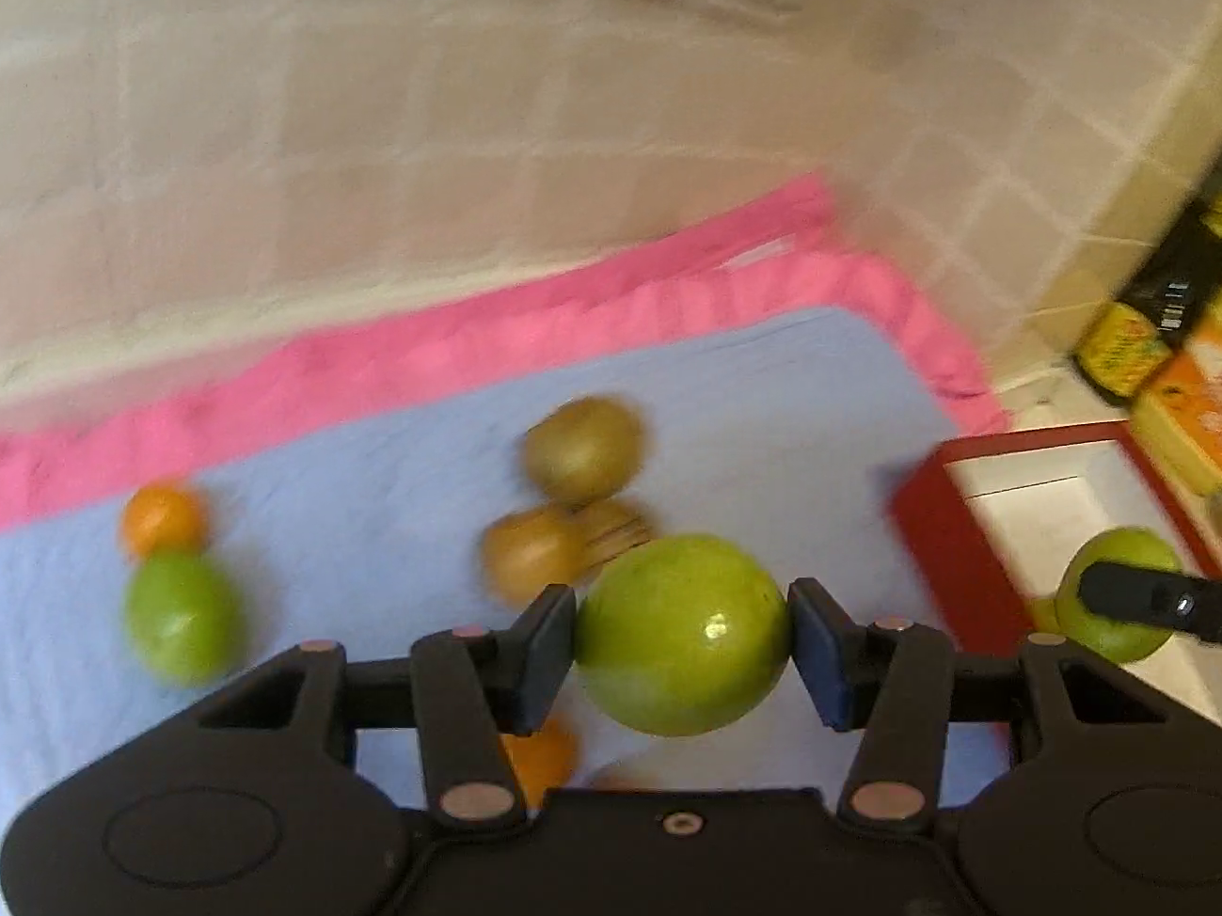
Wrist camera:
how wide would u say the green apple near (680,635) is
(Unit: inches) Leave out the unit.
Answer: 1.7
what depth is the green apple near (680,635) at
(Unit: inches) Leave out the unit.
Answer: 5.1
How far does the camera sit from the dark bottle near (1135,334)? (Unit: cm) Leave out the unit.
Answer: 60.1
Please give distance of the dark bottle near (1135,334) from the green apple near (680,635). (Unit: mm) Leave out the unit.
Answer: 674
